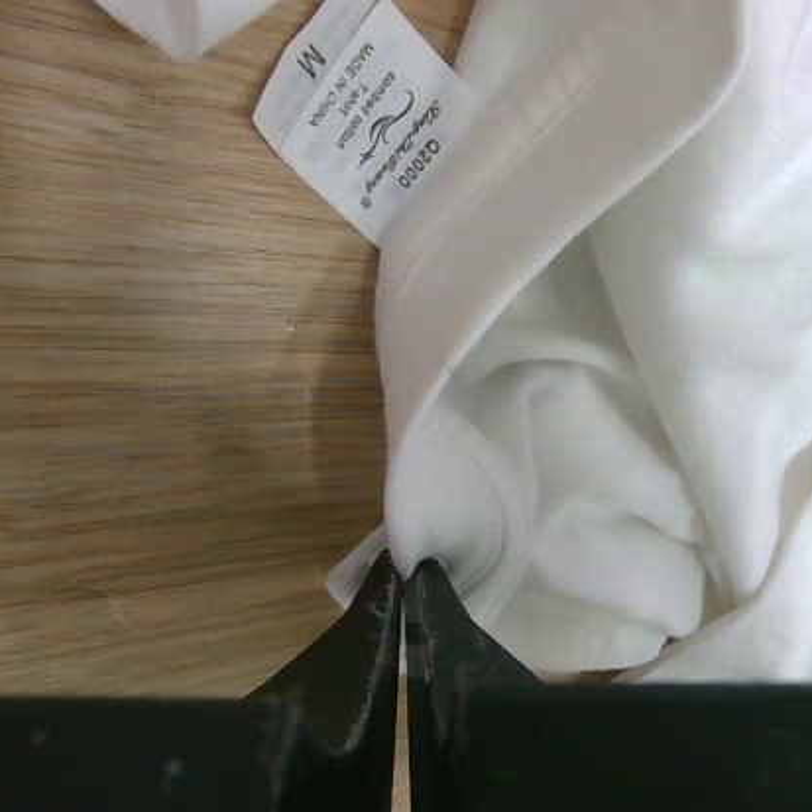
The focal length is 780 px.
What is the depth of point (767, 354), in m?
0.146
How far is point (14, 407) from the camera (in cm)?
10.8
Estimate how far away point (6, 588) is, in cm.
11.5
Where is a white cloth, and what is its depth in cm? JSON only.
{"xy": [712, 313], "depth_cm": 13.5}
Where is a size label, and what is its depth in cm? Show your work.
Position in the image: (386, 113)
Endpoints: (293, 42), (435, 170)
Apparent span = sqrt((435 - 293)**2 + (170 - 42)**2) = 191 px
Real span ~ 2.9 cm
Depth = focal length * real span / apparent span = 780 * 2.9 / 191 = 11.8 cm
